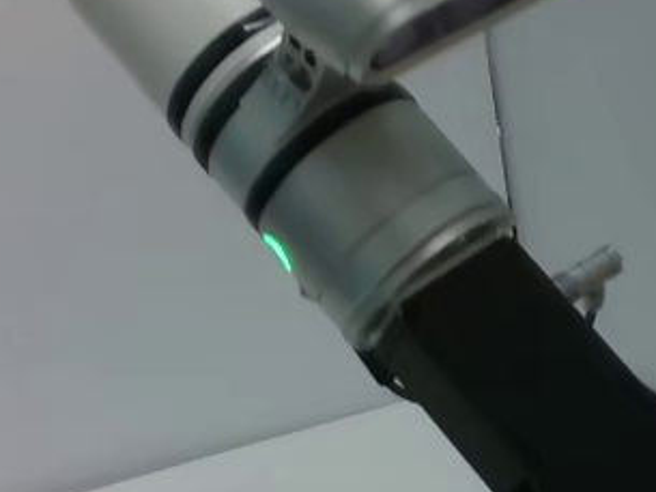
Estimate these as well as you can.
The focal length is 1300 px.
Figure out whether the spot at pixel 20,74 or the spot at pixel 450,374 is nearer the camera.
The spot at pixel 450,374.

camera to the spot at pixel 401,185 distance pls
Roughly 32.8 centimetres.

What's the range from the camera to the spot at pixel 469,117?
Roughly 91.7 centimetres.

